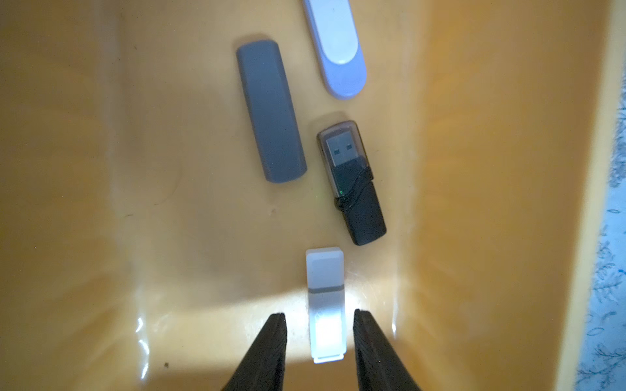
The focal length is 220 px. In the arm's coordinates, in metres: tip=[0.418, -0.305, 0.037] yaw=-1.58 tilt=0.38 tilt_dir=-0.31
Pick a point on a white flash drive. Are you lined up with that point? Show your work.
White flash drive: at (325, 281)
Spot straight below the gripper: (312, 301)
Gap right in the image ≈ 0.006 m
Gap up in the image ≈ 0.009 m
Image right, in the arm's axes = (cos(yaw), sin(yaw)) = (cos(-1.58), sin(-1.58)) = (-0.009, -1.000)
Image up, in the arm's axes = (-sin(yaw), cos(yaw)) = (1.000, -0.009)
Move = gap right × image right + gap up × image up = 0.006 × (-0.009, -1.000) + 0.009 × (1.000, -0.009) = (0.009, -0.006) m
Target = tip + move = (0.418, -0.305) + (0.009, -0.006) = (0.427, -0.311) m
Distance to move = √(0.009² + (-0.006)²) = 0.011 m
Lined up (within 0.02 m)? 0.011 < 0.02, so yes
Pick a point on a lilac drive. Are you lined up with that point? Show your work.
Lilac drive: at (338, 51)
Spot straight below the gripper: (312, 301)
Gap right in the image ≈ 0.010 m
Gap up in the image ≈ 0.107 m
Image right, in the arm's axes = (cos(yaw), sin(yaw)) = (cos(-1.58), sin(-1.58)) = (-0.009, -1.000)
Image up, in the arm's axes = (-sin(yaw), cos(yaw)) = (1.000, -0.009)
Move = gap right × image right + gap up × image up = 0.010 × (-0.009, -1.000) + 0.107 × (1.000, -0.009) = (0.107, -0.011) m
Target = tip + move = (0.418, -0.305) + (0.107, -0.011) = (0.525, -0.316) m
Distance to move = √(0.107² + (-0.011)²) = 0.108 m
Lined up (within 0.02 m)? 0.108 ≥ 0.02, so no
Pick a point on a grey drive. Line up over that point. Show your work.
Grey drive: at (269, 111)
Spot straight below the gripper: (312, 301)
Gap right in the image ≈ -0.019 m
Gap up in the image ≈ 0.083 m
Image right, in the arm's axes = (cos(yaw), sin(yaw)) = (cos(-1.58), sin(-1.58)) = (-0.009, -1.000)
Image up, in the arm's axes = (-sin(yaw), cos(yaw)) = (1.000, -0.009)
Move = gap right × image right + gap up × image up = -0.019 × (-0.009, -1.000) + 0.083 × (1.000, -0.009) = (0.083, 0.018) m
Target = tip + move = (0.418, -0.305) + (0.083, 0.018) = (0.501, -0.287) m
Distance to move = √(0.083² + 0.018²) = 0.085 m
Lined up before the move (within 0.02 m)? 0.085 ≥ 0.02, so no
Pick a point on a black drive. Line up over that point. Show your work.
Black drive: at (359, 199)
Spot straight below the gripper: (312, 301)
Gap right in the image ≈ 0.022 m
Gap up in the image ≈ 0.047 m
Image right, in the arm's axes = (cos(yaw), sin(yaw)) = (cos(-1.58), sin(-1.58)) = (-0.009, -1.000)
Image up, in the arm's axes = (-sin(yaw), cos(yaw)) = (1.000, -0.009)
Move = gap right × image right + gap up × image up = 0.022 × (-0.009, -1.000) + 0.047 × (1.000, -0.009) = (0.047, -0.022) m
Target = tip + move = (0.418, -0.305) + (0.047, -0.022) = (0.465, -0.327) m
Distance to move = √(0.047² + (-0.022)²) = 0.052 m
Lined up before the move (within 0.02 m)? 0.052 ≥ 0.02, so no
